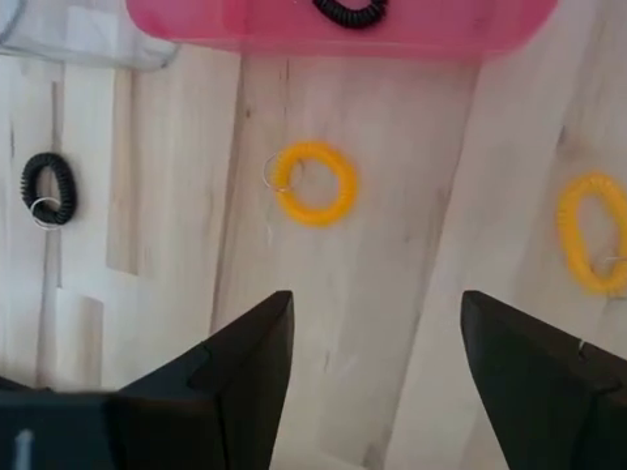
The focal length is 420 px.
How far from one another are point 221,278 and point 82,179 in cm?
13.0

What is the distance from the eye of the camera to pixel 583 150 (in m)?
0.206

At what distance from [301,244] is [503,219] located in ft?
0.397

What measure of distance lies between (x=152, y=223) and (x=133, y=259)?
0.109 feet

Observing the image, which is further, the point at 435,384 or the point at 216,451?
the point at 435,384

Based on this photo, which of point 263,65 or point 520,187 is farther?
point 263,65

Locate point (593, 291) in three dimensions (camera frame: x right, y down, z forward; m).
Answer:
(0.150, 0.031, 0.216)

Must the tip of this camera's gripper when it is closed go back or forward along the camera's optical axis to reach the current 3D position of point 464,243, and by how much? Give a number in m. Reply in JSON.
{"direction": "forward", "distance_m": 0.126}

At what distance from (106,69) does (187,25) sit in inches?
4.05

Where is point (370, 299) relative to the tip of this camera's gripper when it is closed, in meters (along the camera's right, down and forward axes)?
(0.018, 0.020, 0.152)

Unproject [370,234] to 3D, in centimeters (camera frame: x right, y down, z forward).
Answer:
(3.4, 0.0, 25.3)

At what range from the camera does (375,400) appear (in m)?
0.275

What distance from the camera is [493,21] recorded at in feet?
0.701

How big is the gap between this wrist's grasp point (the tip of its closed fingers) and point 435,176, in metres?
0.145

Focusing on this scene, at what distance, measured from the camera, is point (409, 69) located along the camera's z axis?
0.228 meters

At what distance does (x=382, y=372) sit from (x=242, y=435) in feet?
0.712

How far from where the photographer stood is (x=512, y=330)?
7.8 cm

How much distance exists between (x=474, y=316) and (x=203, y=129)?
0.230 meters

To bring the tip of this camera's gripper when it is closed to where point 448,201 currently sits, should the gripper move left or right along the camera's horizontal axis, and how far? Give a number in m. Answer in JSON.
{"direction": "right", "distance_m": 0.059}

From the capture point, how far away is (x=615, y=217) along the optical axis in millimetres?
206

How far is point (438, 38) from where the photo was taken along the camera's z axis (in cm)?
22.3

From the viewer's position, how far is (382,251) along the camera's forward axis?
0.828 ft

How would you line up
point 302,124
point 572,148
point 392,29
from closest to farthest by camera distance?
point 572,148 → point 392,29 → point 302,124

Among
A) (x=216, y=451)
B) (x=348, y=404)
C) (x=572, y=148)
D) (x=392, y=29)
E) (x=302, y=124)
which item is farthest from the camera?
(x=348, y=404)

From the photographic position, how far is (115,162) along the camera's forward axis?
30.9 cm

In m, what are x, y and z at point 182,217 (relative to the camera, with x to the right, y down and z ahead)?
(-0.089, -0.012, 0.297)

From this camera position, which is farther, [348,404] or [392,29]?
[348,404]
